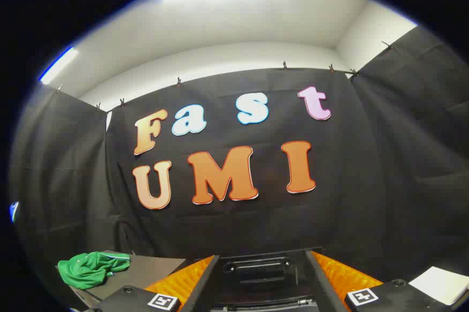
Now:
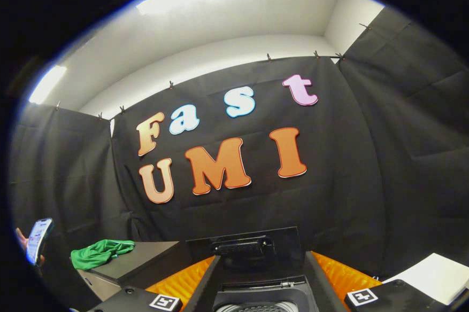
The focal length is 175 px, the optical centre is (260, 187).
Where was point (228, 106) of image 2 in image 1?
[239, 111]
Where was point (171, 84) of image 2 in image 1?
[179, 81]
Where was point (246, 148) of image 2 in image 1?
[256, 159]
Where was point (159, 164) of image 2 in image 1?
[156, 166]
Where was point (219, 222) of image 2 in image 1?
[218, 235]
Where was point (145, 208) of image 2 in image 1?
[136, 212]
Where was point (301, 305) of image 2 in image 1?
out of view
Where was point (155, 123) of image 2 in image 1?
[157, 121]
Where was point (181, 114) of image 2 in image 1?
[187, 114]
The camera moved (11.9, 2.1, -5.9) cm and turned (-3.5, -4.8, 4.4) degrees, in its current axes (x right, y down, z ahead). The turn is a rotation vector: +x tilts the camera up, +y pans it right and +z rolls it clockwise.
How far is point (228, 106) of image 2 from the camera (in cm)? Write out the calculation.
In image 1: (239, 111)
Lens distortion: too large to triangulate
Estimated depth: about 101.6 cm
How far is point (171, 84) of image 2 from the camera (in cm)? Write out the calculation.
In image 1: (179, 81)
Lens distortion: too large to triangulate
Estimated depth: about 108.2 cm
